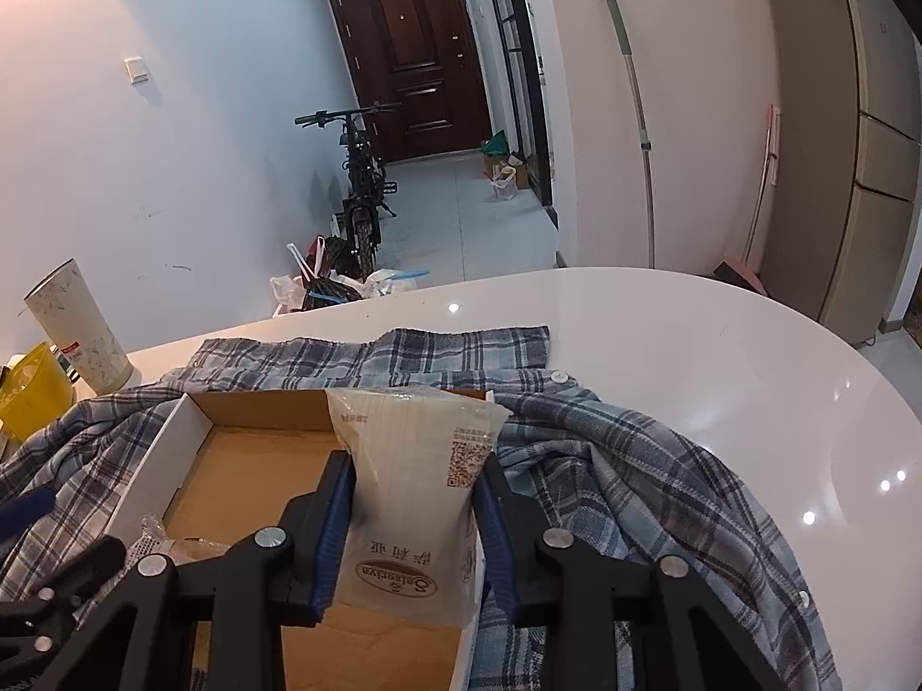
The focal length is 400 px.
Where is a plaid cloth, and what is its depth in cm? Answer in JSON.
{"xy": [610, 475], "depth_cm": 18.8}
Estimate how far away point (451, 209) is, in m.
2.505
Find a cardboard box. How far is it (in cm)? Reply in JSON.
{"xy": [222, 469], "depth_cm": 27.3}
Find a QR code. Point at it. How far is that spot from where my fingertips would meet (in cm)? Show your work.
Where the fingertips would meet: at (410, 469), depth ≈ 12.9 cm
QR code: at (469, 454), depth ≈ 9.7 cm
Ahead = object depth - fingertip depth = 9.7 - 12.9 = -3.2 cm
Right of the fingertips ≈ 1.4 cm
Down from the fingertips ≈ -1.3 cm
Straight-line distance = √(ahead² + right² + down²) = √((-3.2)² + 1.4² + (-1.3)²) = 3.7 cm
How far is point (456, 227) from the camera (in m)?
2.280
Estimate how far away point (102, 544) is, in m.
0.120
